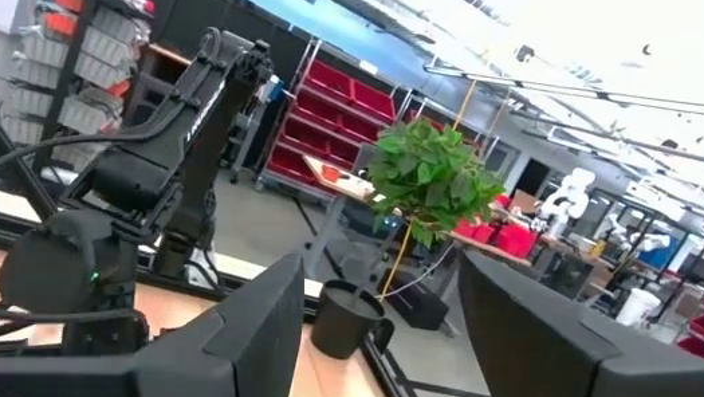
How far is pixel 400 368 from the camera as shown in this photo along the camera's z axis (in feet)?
8.191

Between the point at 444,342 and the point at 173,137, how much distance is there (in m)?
3.017

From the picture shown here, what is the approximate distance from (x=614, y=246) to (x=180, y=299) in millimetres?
5285

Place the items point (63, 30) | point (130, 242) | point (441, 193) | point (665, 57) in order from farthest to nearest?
point (665, 57) → point (63, 30) → point (441, 193) → point (130, 242)

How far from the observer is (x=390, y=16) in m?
4.827

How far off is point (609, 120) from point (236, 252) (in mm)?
4585

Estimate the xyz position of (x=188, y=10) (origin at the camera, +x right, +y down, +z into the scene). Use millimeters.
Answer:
(-1570, -1806, 4069)

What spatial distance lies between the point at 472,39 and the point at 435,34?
0.424 m

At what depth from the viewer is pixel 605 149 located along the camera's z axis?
5256 millimetres

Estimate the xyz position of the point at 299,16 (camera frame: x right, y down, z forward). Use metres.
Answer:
(-0.576, -1.993, 4.708)

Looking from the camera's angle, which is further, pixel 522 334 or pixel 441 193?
pixel 441 193

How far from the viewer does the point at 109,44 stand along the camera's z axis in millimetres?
2274

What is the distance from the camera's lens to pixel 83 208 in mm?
339

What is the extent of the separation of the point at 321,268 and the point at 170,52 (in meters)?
2.214

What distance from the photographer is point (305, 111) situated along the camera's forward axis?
14.655 ft

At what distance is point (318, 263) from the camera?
10.824ft

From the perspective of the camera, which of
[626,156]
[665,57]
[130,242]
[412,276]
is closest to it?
[130,242]

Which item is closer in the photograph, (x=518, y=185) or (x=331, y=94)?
(x=331, y=94)

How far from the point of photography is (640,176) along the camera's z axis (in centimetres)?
514.4

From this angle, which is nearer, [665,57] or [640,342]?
[640,342]

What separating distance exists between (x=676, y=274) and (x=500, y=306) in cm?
596.5

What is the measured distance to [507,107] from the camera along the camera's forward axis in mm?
5341

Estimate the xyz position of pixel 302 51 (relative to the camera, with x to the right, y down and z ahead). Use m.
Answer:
(-0.526, -1.548, 4.536)
